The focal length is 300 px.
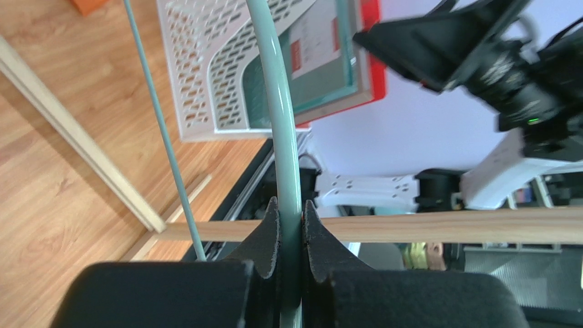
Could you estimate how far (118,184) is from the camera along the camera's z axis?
0.40 m

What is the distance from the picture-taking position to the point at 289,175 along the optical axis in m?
0.11

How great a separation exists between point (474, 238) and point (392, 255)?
1543 millimetres

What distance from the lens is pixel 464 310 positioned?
31mm

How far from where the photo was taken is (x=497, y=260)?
4.05 m

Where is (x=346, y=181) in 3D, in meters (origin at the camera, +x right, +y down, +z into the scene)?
(0.102, 0.029, 0.593)

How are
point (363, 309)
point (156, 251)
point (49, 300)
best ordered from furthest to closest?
point (156, 251) > point (49, 300) > point (363, 309)

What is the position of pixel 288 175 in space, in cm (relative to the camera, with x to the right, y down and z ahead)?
(-0.3, 0.3, 11.0)

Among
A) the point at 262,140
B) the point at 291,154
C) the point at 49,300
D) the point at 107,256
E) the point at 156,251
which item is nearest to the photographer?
the point at 291,154

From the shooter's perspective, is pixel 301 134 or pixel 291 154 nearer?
pixel 291 154

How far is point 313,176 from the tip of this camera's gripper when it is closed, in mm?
456

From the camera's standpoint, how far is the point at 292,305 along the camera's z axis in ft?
0.33

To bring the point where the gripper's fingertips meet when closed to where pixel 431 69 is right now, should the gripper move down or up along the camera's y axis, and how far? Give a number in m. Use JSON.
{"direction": "up", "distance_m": 0.106}

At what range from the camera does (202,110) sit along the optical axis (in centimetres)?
49.1

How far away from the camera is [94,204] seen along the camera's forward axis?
0.40 meters

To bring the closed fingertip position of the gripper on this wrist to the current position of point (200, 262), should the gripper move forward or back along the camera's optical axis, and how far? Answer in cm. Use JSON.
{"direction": "back", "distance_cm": 11.6}

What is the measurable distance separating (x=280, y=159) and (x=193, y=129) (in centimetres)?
43.6

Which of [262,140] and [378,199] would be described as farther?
[262,140]

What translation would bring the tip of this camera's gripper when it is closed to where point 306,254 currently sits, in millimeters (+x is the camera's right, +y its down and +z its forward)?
(4, 5, -67)

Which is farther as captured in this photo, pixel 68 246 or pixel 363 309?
pixel 68 246

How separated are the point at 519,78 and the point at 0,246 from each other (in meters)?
0.56

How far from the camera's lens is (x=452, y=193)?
1.758ft

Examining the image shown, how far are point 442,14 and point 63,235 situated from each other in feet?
1.56

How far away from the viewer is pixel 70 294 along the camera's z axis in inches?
1.26

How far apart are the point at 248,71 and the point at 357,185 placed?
0.988ft

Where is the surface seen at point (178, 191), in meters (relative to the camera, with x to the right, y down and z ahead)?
(-0.183, 0.039, 0.462)

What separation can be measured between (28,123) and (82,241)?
156 mm
